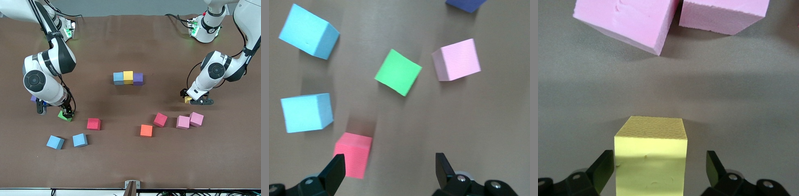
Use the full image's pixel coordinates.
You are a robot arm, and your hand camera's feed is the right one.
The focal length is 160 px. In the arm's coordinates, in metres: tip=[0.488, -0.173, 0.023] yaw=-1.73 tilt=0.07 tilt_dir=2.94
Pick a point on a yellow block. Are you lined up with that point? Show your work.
Yellow block: at (650, 157)
Spot straight below the gripper: (659, 159)
Gap right in the image ≈ -0.006 m
Gap up in the image ≈ 0.019 m
Image right, in the arm's axes = (cos(yaw), sin(yaw)) = (cos(-1.73), sin(-1.73)) = (-0.159, -0.987)
Image up, in the arm's axes = (-sin(yaw), cos(yaw)) = (0.987, -0.159)
Move = gap right * image right + gap up * image up = -0.006 * (-0.159, -0.987) + 0.019 * (0.987, -0.159) = (0.020, 0.003) m
New position = tip + move = (0.488, -0.173) + (0.020, 0.003) = (0.508, -0.170) m
Length of the move = sqrt(0.020^2 + 0.003^2) = 0.02022 m
Lined up (within 0.02 m)? 0.02022 >= 0.02, so no
